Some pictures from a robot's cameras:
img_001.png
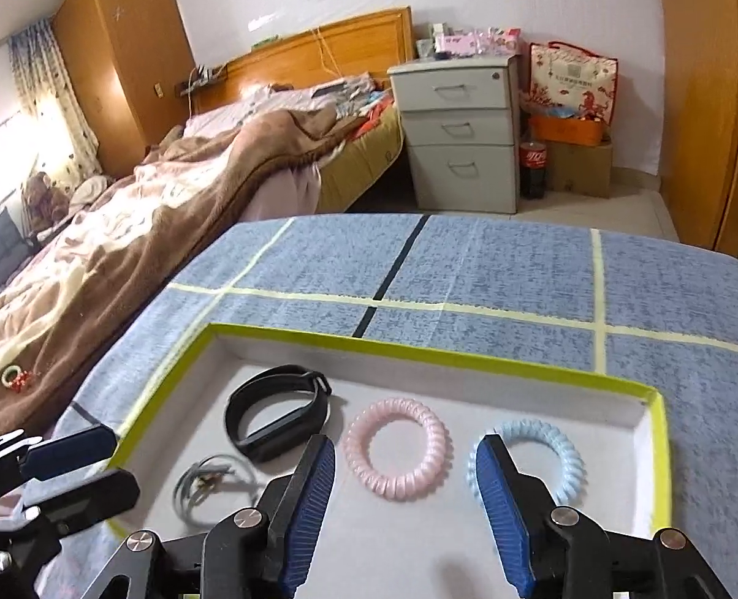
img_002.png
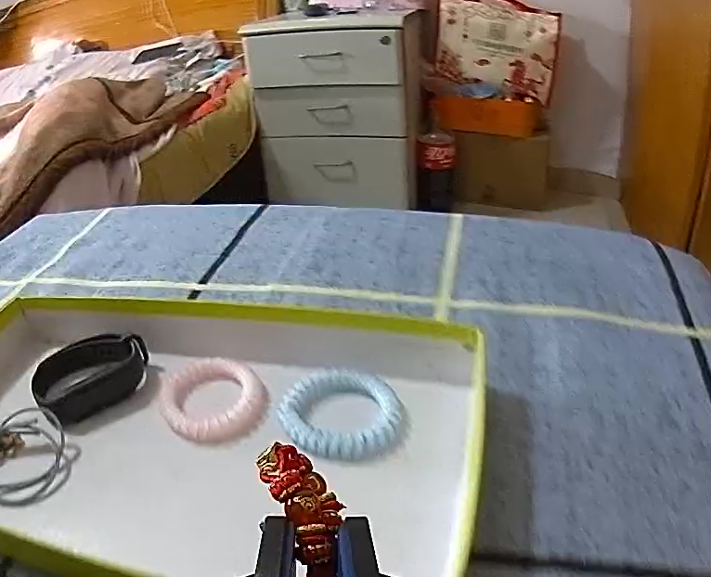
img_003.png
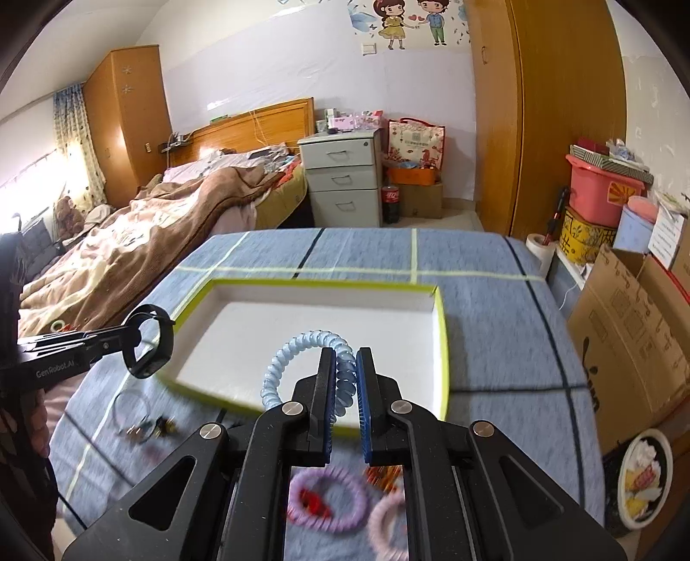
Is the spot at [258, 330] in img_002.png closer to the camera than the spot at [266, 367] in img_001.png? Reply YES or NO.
NO
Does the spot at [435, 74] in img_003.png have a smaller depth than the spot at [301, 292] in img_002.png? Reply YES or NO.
NO
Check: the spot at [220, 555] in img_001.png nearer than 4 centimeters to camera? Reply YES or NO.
NO
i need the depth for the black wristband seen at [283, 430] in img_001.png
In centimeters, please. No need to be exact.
18 centimeters
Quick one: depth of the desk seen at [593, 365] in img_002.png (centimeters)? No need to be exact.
28 centimeters
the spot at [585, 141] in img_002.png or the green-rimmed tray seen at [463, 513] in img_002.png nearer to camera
The green-rimmed tray seen at [463, 513] in img_002.png
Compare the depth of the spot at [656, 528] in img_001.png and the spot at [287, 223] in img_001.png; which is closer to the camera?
The spot at [656, 528] in img_001.png
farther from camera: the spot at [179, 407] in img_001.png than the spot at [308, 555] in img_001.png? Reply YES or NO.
YES
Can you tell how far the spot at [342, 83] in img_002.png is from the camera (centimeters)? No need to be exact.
133 centimeters
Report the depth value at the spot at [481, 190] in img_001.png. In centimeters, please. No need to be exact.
129 centimeters
